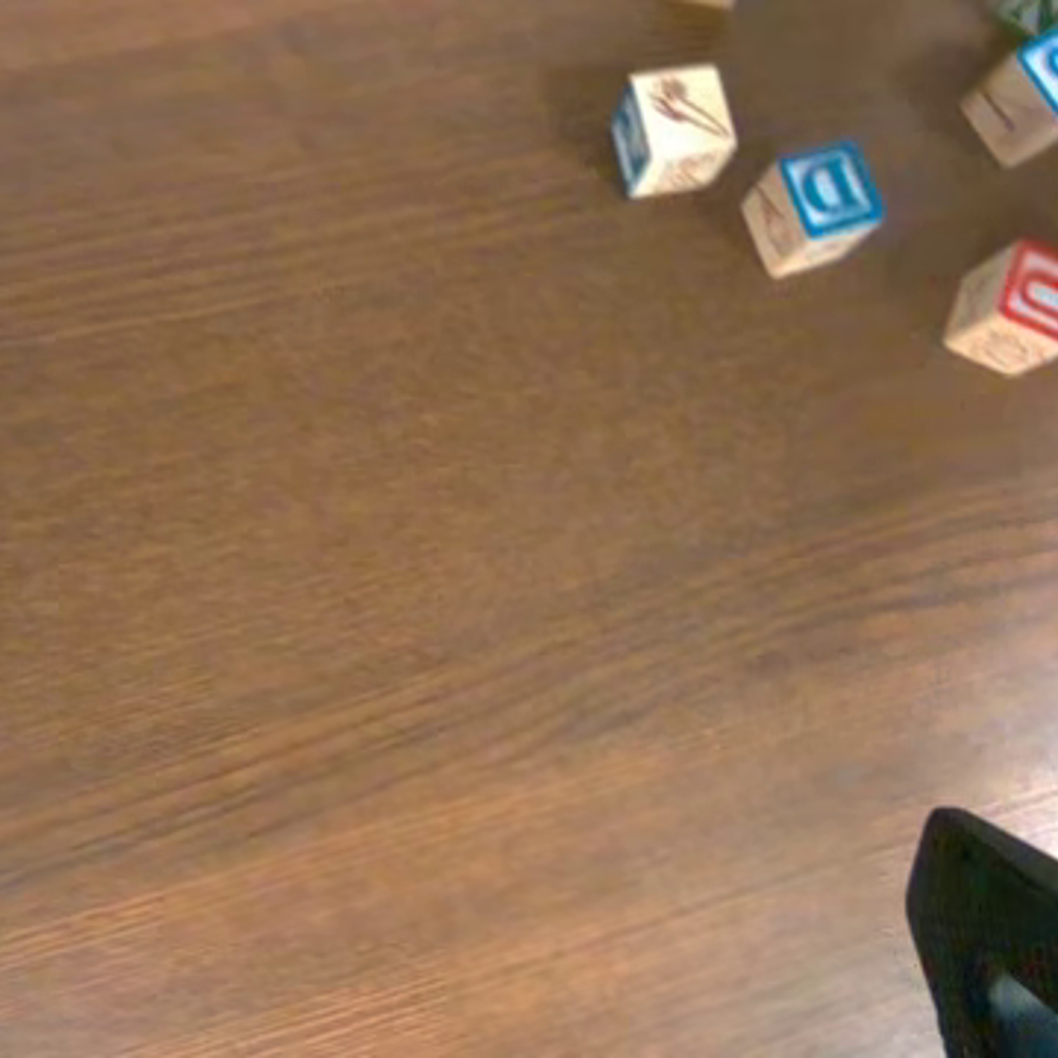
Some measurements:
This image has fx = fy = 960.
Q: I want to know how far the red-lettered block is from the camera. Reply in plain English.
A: It's about 317 millimeters away.
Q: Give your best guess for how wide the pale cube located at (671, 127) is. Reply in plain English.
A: Close to 38 millimeters.
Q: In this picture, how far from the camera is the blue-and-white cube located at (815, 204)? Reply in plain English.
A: Looks like 315 millimeters.
